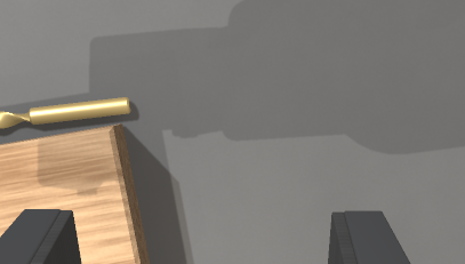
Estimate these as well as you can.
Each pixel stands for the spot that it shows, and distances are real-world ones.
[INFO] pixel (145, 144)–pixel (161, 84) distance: 2.0cm.
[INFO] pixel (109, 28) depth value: 18.4cm.
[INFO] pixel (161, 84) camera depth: 18.6cm.
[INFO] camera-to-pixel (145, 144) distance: 18.7cm.
